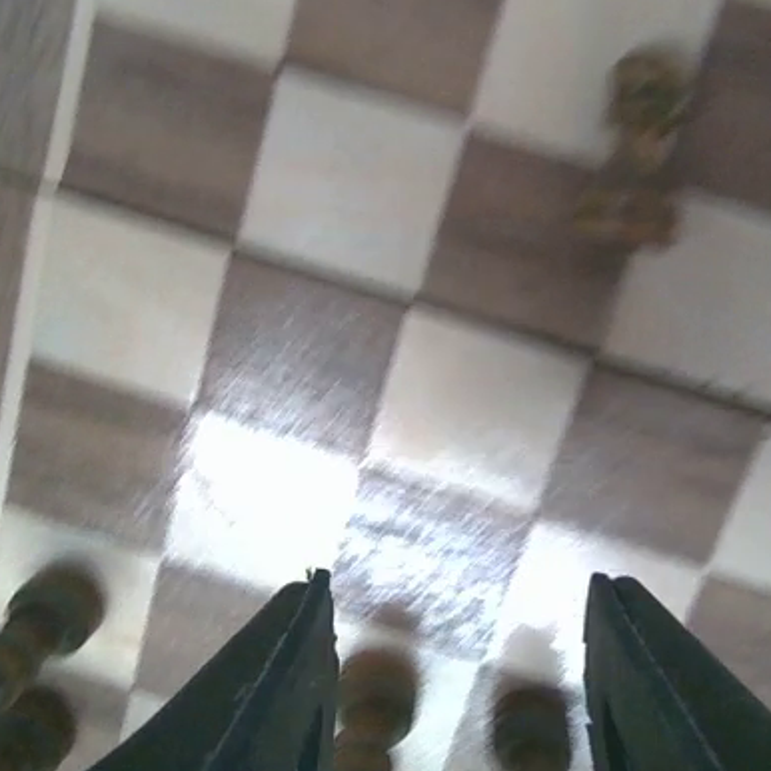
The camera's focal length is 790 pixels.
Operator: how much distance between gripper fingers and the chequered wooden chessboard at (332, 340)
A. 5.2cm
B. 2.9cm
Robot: A
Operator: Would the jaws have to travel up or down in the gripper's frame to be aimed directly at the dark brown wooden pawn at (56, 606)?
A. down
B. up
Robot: A
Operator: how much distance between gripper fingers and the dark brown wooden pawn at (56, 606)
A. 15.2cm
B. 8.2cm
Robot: B
